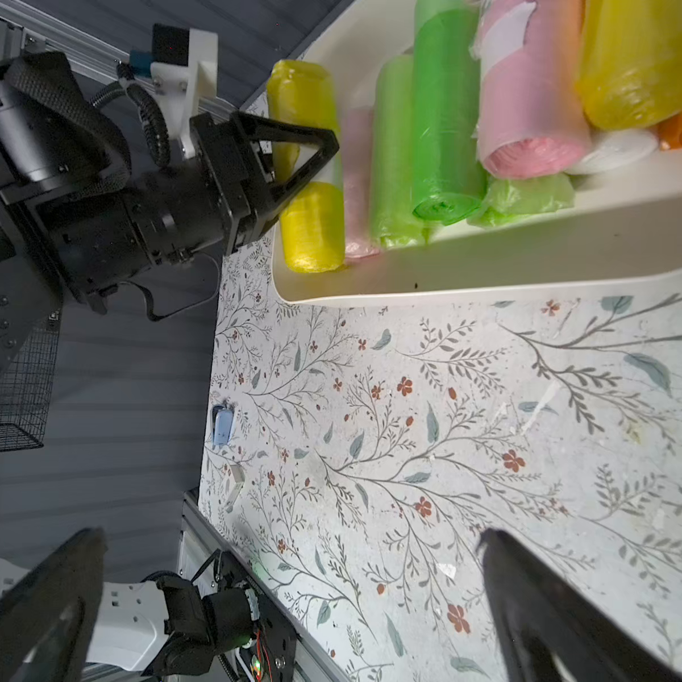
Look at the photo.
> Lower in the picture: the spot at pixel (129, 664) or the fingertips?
the spot at pixel (129, 664)
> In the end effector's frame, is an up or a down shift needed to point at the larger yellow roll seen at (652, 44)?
up
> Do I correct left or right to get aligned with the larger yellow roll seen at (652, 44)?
right
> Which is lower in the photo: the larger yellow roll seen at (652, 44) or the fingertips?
the fingertips
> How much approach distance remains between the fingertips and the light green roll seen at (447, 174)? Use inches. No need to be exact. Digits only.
8
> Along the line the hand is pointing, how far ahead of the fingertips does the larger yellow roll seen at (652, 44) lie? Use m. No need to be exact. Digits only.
0.13
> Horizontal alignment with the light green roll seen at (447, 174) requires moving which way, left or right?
right
